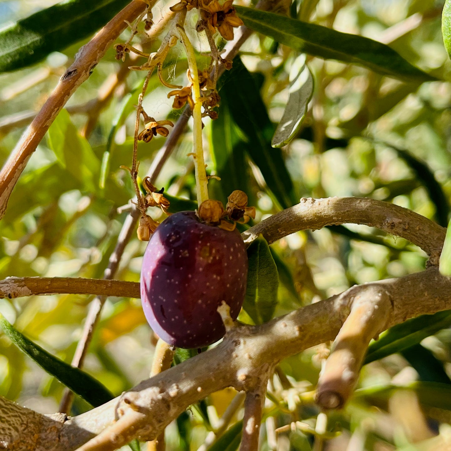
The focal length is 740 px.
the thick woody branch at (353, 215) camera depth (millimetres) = 122
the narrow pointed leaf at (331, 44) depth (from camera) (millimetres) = 148
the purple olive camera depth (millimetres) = 113
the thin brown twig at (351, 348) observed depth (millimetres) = 95
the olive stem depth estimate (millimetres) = 114
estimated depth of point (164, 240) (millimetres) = 115
